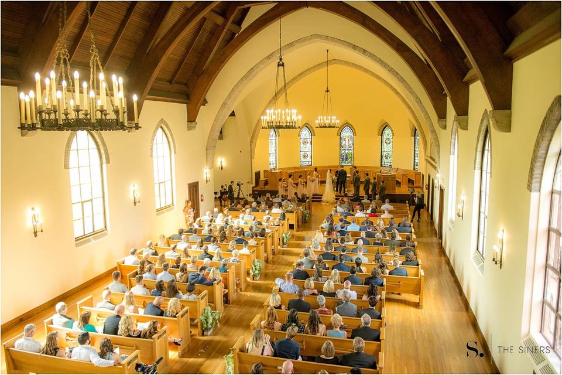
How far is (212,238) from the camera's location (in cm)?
1175

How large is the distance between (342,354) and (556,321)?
3.14m

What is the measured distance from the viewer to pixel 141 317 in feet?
26.0

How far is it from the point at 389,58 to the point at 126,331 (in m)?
13.4

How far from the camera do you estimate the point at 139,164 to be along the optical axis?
45.7 feet

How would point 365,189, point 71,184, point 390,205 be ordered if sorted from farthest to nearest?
point 365,189 > point 390,205 > point 71,184

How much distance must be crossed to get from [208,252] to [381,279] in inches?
192

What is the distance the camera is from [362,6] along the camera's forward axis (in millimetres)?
14414

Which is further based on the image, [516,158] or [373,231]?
[373,231]

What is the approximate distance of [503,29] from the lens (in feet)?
22.9

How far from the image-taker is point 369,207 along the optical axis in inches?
758

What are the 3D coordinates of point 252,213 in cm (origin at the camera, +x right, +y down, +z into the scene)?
(-118, 108, 1723)

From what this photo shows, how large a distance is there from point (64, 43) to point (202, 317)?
5.78m

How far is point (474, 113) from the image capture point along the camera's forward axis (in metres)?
10.0

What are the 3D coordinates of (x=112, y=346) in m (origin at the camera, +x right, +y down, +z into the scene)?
(-2.58, 2.43, 6.33)

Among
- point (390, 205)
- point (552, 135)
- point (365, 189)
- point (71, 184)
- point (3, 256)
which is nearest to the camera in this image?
point (552, 135)

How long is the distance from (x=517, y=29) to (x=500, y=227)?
3.28 meters

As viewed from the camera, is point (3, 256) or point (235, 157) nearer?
point (3, 256)

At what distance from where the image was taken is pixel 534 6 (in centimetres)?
571

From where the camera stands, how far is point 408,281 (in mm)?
10117

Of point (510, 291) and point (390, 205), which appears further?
point (390, 205)

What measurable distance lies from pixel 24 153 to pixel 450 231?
12.0 m

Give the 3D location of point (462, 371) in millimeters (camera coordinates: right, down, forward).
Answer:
(3220, 3262, 7352)
